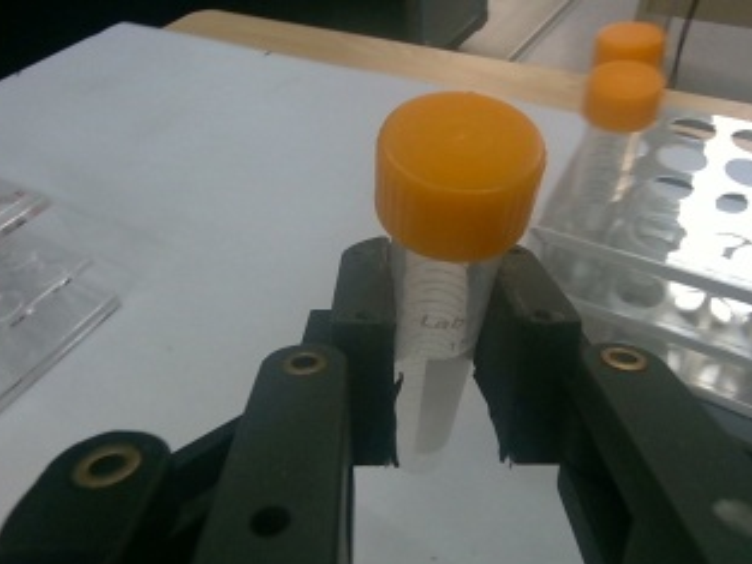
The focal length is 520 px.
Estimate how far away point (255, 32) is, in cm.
55.6
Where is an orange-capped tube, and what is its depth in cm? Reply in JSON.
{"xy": [462, 145], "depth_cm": 5.6}
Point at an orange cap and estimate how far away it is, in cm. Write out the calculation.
Position in the image: (623, 90)
Opposite edges: (588, 89), (658, 103)
Size in the image = √((658 − 588)² + (103 − 89)²) = 71 px
Physical size ≈ 1.9 cm
Distance = focal length × physical size / size in the image = 520 × 1.9 / 71 = 13.9 cm
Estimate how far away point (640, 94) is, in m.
0.140
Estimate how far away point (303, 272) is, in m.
0.283
